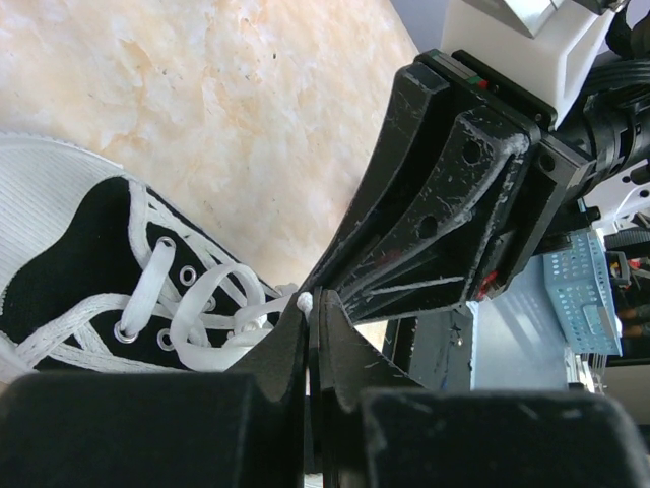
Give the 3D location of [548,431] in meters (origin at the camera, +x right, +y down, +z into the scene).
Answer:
(0.016, 0.013, 0.032)

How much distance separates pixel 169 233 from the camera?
0.609 ft

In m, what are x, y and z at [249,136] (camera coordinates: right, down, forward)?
(-0.053, -0.075, 0.304)

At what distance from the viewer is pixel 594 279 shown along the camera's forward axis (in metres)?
0.736

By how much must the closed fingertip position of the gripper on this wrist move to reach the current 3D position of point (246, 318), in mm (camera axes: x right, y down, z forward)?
(-29, 11, 29)

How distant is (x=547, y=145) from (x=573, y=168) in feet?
0.037

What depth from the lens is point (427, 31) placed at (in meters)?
0.628

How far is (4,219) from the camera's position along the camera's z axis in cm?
13.9

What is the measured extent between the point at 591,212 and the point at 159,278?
40.4 cm

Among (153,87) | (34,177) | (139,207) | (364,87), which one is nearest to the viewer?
(34,177)

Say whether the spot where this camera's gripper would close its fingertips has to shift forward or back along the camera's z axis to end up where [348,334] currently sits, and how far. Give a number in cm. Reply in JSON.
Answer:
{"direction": "back", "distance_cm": 4.6}

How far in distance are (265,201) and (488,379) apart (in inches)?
14.38

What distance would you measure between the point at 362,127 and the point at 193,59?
0.651 ft

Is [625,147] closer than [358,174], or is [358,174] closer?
[625,147]

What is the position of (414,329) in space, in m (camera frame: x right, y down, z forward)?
(0.084, 0.080, 0.411)

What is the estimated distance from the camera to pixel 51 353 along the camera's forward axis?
14.0 centimetres

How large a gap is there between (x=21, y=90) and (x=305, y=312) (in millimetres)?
173

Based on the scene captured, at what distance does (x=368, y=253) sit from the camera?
184 mm

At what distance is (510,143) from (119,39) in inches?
8.46

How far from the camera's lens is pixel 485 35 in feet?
0.499

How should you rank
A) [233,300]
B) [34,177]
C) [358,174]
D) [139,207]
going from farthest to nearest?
[358,174], [233,300], [139,207], [34,177]

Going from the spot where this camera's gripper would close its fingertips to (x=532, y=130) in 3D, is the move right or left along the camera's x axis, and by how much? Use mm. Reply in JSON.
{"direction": "right", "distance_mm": 71}

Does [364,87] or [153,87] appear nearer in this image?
[153,87]

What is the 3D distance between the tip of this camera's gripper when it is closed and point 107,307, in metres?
0.074

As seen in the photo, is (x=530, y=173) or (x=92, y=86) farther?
(x=92, y=86)

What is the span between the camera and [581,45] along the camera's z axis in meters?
0.136

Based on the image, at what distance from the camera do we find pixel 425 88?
158 mm
